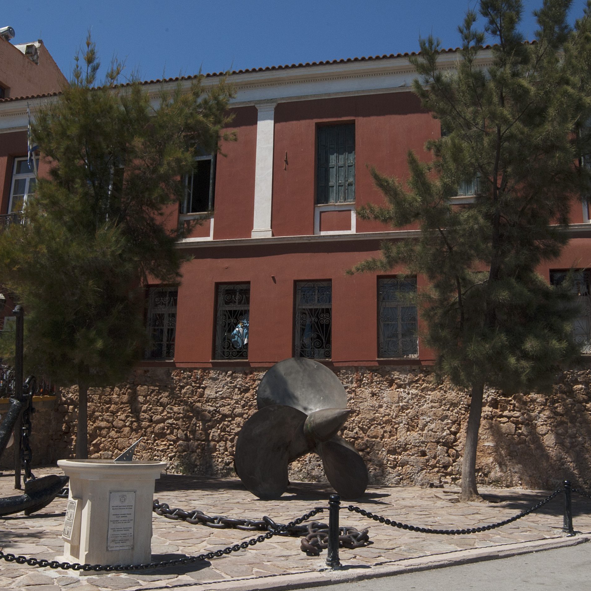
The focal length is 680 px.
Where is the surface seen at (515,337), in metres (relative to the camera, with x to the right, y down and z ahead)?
(3.29, 0.62, 10.06)

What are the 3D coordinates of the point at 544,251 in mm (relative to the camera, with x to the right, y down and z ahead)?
(3974, -709, 10684)

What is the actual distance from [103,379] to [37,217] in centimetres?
306

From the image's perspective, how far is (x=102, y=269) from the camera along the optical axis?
11859 millimetres

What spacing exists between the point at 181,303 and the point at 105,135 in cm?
369

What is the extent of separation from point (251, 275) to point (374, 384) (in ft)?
10.8

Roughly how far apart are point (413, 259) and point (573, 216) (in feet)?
12.2

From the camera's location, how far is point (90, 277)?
38.3 feet

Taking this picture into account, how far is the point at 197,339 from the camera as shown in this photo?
13.8 metres

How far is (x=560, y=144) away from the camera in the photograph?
9.96 m

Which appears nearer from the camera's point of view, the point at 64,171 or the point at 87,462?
the point at 87,462

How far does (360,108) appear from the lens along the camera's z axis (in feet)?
45.4

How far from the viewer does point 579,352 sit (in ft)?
33.5

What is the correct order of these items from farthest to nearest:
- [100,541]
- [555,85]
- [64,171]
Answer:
[64,171], [555,85], [100,541]

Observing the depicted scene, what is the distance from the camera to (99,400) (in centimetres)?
1450

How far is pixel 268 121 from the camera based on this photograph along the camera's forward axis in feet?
47.0

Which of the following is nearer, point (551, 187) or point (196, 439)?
point (551, 187)

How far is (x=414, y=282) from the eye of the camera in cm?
1293

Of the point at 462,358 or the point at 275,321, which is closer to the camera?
the point at 462,358

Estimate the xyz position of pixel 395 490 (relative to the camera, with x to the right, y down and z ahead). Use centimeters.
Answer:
(173, 339, 1178)

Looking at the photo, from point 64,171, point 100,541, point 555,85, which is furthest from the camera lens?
point 64,171

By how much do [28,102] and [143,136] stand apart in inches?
202

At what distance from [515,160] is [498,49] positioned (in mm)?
2074
